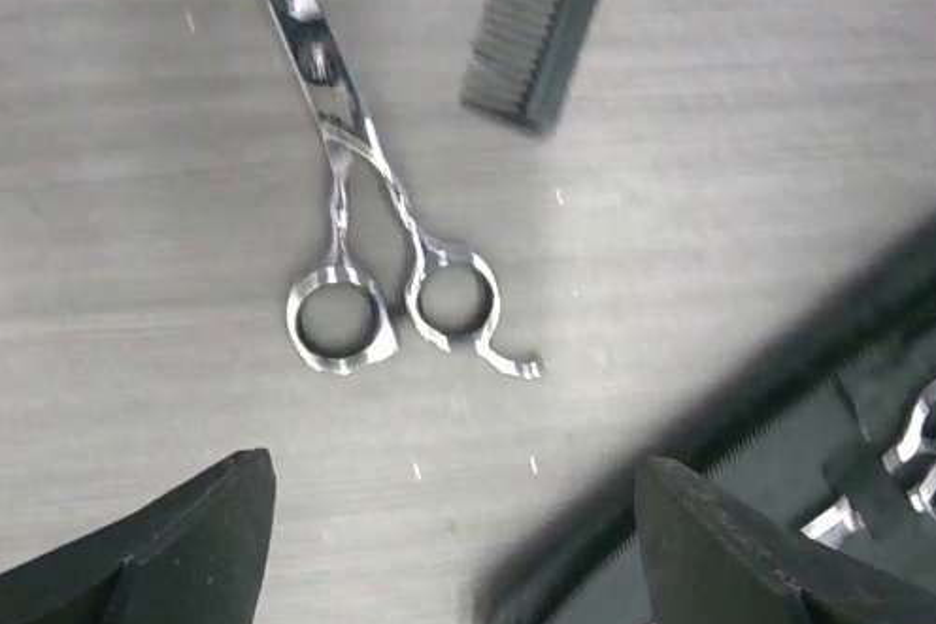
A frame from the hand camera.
(1) Find the loose scissors and give the pixel.
Solution: 327,91
